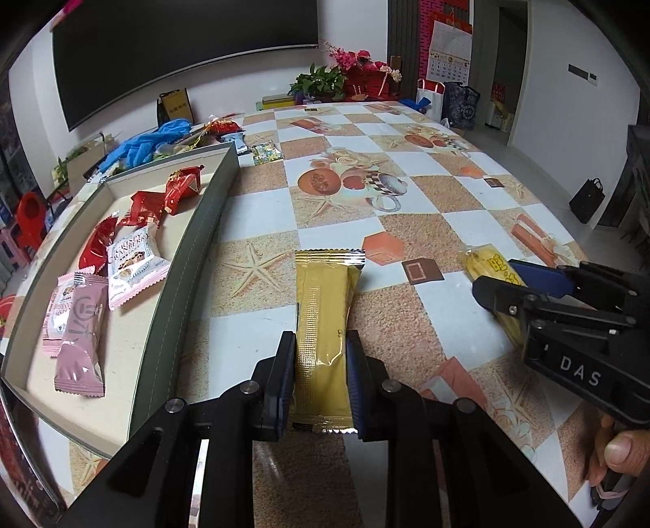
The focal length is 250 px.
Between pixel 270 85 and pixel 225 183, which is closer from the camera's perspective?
pixel 225 183

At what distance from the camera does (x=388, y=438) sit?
0.213 feet

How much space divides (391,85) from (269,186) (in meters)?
1.523

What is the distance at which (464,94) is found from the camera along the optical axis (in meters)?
1.060

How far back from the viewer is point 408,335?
129 mm

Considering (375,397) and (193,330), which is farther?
(193,330)

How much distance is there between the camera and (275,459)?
0.296ft

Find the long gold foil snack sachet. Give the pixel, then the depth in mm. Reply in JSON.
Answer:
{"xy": [323, 321], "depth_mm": 115}

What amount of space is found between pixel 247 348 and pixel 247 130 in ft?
1.246

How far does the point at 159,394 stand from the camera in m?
0.091

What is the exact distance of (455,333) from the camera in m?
0.127

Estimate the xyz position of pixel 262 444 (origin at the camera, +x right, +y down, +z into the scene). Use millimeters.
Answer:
(-26, 78, 95)

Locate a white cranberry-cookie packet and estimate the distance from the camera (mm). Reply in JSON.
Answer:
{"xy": [132, 260], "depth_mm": 141}

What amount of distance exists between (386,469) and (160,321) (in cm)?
12.7

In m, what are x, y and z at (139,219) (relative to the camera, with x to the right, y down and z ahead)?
(-0.166, -0.053, 0.182)

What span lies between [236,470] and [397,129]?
44.2 cm

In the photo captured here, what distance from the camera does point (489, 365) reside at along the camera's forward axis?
0.112 meters

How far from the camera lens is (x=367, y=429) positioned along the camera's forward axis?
0.209 feet

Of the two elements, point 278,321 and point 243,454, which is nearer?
point 243,454
